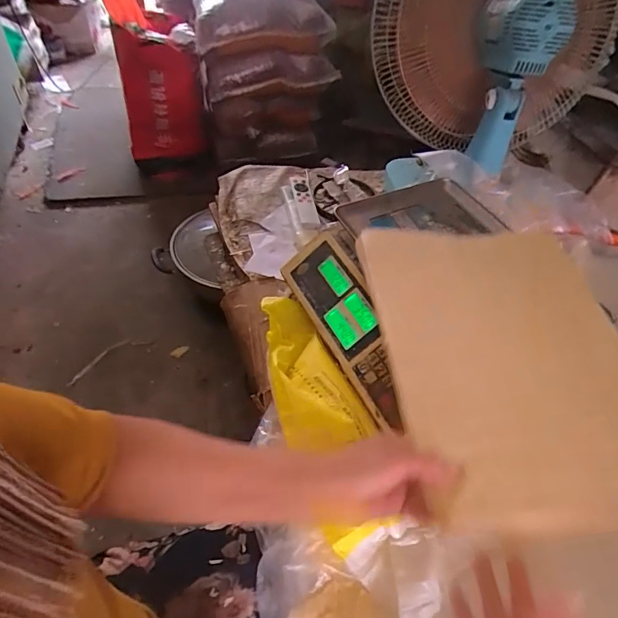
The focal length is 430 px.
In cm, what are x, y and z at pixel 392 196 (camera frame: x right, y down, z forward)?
(13.0, -17.3, 67.0)

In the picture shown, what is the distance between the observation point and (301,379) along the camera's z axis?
0.56 meters

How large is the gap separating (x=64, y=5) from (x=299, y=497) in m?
2.64

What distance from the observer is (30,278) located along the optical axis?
1.27 metres

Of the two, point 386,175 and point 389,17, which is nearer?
point 389,17

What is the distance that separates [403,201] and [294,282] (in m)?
0.21

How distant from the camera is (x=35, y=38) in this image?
1881 mm

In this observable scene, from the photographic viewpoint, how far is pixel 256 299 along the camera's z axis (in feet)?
2.35

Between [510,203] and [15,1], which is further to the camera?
[15,1]

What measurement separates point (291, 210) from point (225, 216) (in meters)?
0.14

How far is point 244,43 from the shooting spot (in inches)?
56.26

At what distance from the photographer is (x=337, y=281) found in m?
0.61

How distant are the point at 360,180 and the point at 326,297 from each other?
45.9 centimetres

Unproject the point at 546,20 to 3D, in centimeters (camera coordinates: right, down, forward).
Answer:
(32.3, -39.3, 59.0)

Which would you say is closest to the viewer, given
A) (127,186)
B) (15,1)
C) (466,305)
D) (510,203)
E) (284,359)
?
(466,305)

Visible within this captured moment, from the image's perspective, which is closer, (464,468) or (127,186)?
(464,468)

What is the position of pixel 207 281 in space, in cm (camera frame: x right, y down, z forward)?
(-25.2, -6.8, 108.2)

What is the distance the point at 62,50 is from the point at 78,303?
1.71 m

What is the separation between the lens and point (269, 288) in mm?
721

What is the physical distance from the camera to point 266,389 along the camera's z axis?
61.4 centimetres

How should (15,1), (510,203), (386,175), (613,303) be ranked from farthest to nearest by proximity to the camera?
1. (15,1)
2. (386,175)
3. (510,203)
4. (613,303)

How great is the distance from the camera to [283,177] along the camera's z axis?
0.93m

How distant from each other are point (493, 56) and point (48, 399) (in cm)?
77.7
